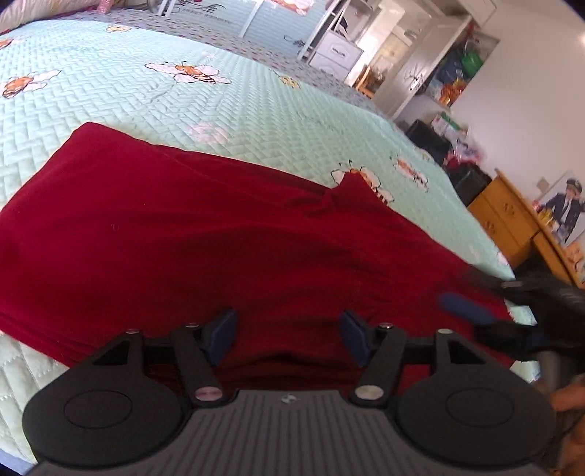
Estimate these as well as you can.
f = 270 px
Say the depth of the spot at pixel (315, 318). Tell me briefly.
About 152 millimeters from the camera.

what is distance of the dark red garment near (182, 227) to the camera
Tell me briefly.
149 millimeters.

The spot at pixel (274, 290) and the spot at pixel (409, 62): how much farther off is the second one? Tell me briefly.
About 2079 millimeters further away.

